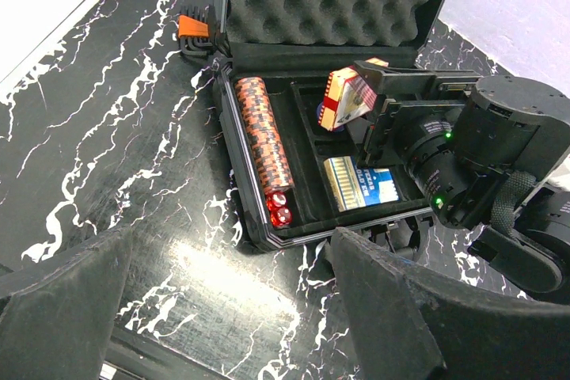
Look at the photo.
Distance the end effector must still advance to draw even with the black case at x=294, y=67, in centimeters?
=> 30.4 centimeters
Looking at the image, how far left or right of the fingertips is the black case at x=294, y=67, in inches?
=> 2.9 inches to the right
